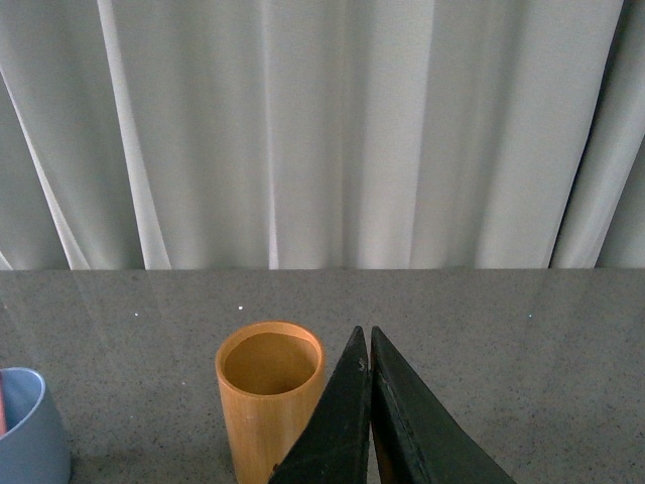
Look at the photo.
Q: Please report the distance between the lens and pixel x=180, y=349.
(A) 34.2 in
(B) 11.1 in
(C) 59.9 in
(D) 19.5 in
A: (D)
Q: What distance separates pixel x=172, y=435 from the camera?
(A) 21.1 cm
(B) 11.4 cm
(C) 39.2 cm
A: (C)
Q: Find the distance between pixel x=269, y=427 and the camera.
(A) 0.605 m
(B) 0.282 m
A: (B)
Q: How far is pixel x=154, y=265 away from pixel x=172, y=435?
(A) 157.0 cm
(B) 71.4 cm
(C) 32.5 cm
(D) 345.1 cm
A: (C)
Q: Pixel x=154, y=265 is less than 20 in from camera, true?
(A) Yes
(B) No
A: (B)
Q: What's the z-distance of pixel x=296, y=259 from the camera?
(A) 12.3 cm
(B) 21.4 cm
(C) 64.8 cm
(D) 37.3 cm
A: (C)
